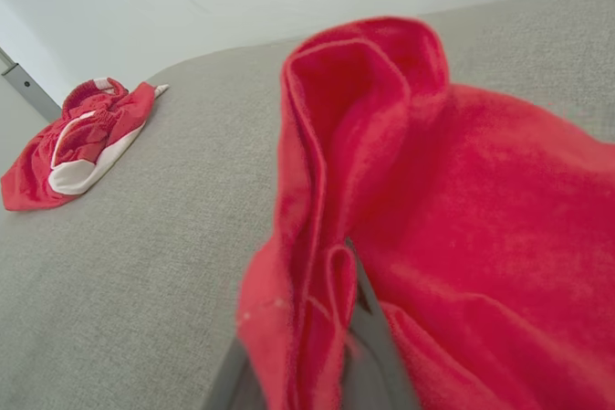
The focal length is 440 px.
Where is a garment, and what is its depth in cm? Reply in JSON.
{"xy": [76, 148], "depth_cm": 39.1}
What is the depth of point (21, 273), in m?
0.358
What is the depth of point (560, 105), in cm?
21.4
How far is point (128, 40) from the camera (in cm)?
84.2
